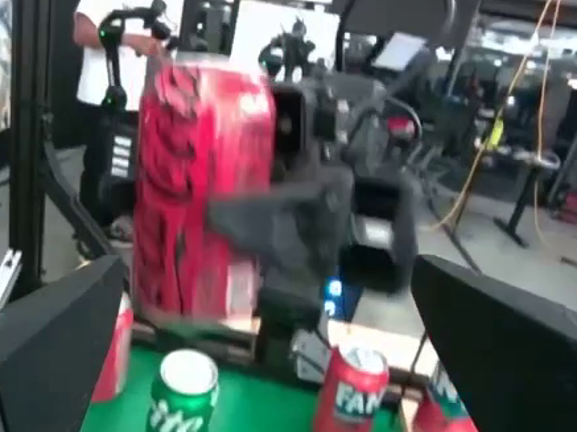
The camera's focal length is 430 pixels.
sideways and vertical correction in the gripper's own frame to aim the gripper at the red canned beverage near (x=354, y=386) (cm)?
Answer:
The in-plane displacement from the gripper axis to the red canned beverage near (x=354, y=386) amounts to 11.4 cm to the right and 28.1 cm down.
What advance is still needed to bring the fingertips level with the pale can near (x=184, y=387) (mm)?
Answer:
Still 202 mm.
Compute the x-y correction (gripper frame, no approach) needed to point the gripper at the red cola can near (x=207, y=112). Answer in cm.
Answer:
To center the red cola can near (x=207, y=112) on the tool axis, the gripper moves 2.2 cm to the left and 2.8 cm up.
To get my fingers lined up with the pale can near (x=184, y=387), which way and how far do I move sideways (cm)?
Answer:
Probably 5.6 cm to the left.
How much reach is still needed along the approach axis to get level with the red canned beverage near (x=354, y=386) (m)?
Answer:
Approximately 0.255 m.
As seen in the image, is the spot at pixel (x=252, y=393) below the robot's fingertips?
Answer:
Yes.
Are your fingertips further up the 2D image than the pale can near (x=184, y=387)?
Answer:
Yes.
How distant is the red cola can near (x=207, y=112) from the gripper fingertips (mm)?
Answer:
The red cola can near (x=207, y=112) is 95 mm away.
